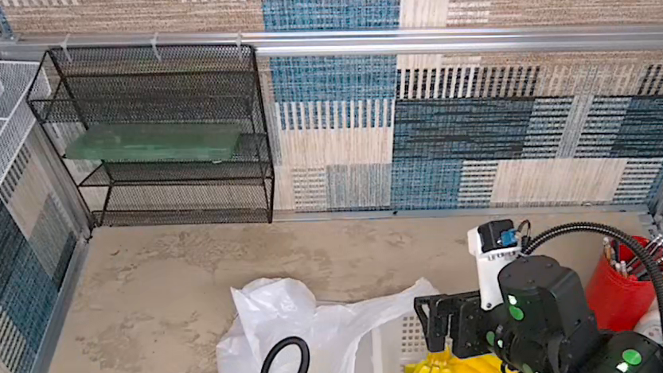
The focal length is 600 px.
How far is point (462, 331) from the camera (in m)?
0.645
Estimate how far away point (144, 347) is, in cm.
103.8
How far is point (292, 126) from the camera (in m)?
1.116
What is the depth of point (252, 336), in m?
0.935
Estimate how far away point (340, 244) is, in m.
1.196
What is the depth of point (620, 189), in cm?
124.3
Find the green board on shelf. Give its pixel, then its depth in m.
(99, 143), 1.009 m
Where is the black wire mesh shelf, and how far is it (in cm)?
(150, 143), 95.8 cm
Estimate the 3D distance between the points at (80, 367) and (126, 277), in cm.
19.2
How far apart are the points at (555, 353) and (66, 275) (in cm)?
101.0
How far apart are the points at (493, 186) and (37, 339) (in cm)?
92.4
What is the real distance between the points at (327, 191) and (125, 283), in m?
0.432
